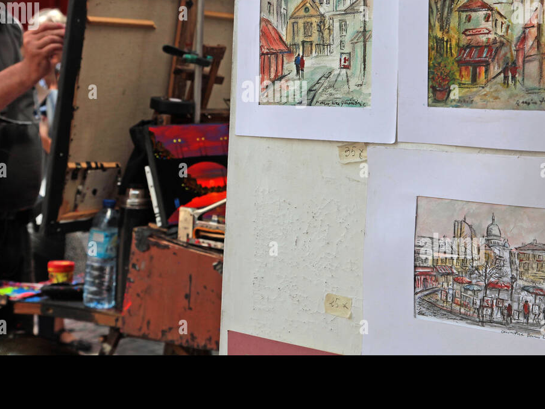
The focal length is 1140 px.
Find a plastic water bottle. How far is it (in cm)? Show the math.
Position in the image: (102, 258)
Endpoints: (98, 307), (107, 199)
Span in pixels = sqrt((107 - 98)^2 + (307 - 199)^2) = 108 px
Actual span ≈ 25.9 cm
Distance = focal length * actual span / span in pixels = 1140 * 25.9 / 108 = 273.4 cm
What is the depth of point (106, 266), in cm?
268.5
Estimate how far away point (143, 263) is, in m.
2.589
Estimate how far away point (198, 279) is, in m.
2.510
